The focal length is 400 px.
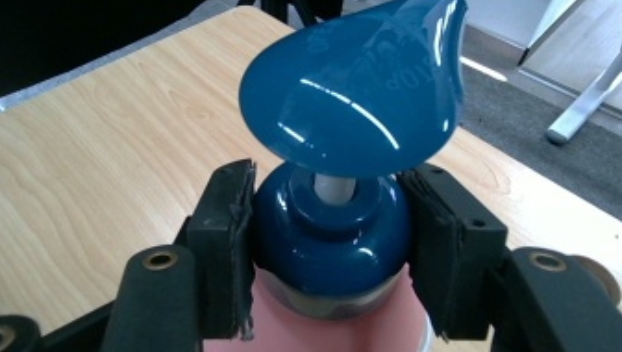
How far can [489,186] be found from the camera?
0.409 meters

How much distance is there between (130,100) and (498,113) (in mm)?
1282

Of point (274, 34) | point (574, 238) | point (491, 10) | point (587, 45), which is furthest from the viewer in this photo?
point (587, 45)

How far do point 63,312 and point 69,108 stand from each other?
0.820 ft

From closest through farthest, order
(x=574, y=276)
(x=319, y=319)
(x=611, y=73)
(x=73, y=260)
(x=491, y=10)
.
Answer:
1. (x=574, y=276)
2. (x=319, y=319)
3. (x=73, y=260)
4. (x=611, y=73)
5. (x=491, y=10)

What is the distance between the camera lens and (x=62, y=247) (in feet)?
1.122

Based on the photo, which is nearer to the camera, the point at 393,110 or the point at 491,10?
the point at 393,110

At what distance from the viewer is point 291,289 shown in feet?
0.284

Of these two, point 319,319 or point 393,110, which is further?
point 319,319

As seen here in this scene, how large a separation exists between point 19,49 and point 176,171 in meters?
0.538

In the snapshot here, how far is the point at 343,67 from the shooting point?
0.069 meters

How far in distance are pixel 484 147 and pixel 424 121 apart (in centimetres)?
40.9

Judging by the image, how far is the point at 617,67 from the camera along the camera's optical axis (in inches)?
54.20

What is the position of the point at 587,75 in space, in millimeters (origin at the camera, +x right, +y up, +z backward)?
(1032, 378, -1536)

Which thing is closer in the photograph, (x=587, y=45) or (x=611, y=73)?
(x=611, y=73)

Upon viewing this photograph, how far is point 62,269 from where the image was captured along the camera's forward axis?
12.96 inches

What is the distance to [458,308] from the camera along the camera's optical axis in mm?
79

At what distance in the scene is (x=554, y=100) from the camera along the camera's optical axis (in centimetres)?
145.1

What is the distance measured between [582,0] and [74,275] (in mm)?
2271

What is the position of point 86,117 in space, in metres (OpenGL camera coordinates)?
(-0.256, 0.066, -0.442)

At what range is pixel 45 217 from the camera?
14.15 inches

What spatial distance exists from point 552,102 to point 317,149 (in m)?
1.645

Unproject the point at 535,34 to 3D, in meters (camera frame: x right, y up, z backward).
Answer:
(0.819, 0.518, -1.491)
